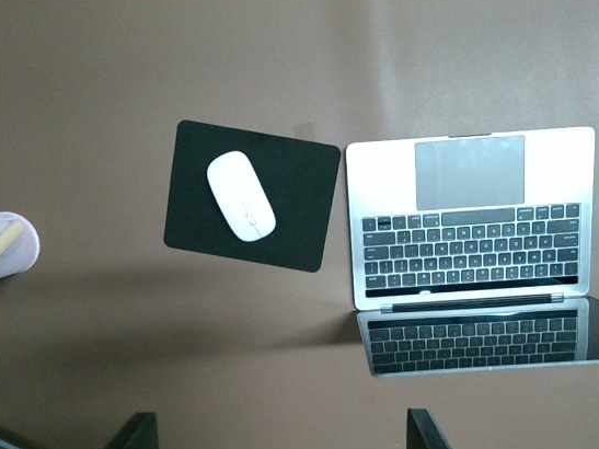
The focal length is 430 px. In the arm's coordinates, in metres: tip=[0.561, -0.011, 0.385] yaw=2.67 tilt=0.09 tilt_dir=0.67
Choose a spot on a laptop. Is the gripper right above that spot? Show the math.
Laptop: pixel (469, 227)
Where the gripper would land: (314, 257)
Gap right in the picture ~ 0.194 m
Gap up in the picture ~ 0.035 m
Picture right, in the arm's axes = (cos(yaw), sin(yaw)) = (cos(2.67), sin(2.67)) = (-0.891, 0.454)
Picture up, in the arm's axes = (-sin(yaw), cos(yaw)) = (-0.454, -0.891)
Move = gap right * picture right + gap up * picture up = 0.194 * (-0.891, 0.454) + 0.035 * (-0.454, -0.891) = (-0.189, 0.057) m
Goal = tip + move = (0.561, -0.011) + (-0.189, 0.057) = (0.372, 0.046) m
Distance to move = sqrt((-0.189)**2 + 0.057**2) = 0.197 m
Lined up (within 0.02 m)? 0.197 >= 0.02, so no
